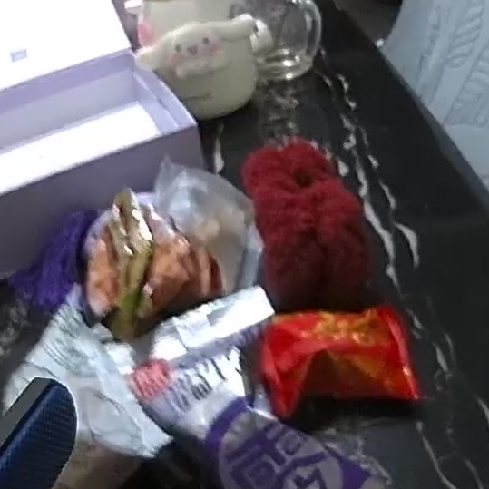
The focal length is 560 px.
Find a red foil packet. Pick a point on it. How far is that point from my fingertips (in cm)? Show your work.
Where the fingertips would meet: at (310, 372), depth ≈ 12.9 cm
Red foil packet: at (314, 354), depth ≈ 22.2 cm
Forward = object depth − fingertip depth = 22.2 − 12.9 = 9.3 cm
Right of the fingertips ≈ 0.3 cm
Down from the fingertips ≈ 1.9 cm
Total distance = √(forward² + right² + down²) = √(9.3² + 0.3² + 1.9²) = 9.5 cm
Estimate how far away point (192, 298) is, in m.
0.223
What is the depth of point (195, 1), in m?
0.419
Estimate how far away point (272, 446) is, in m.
0.165
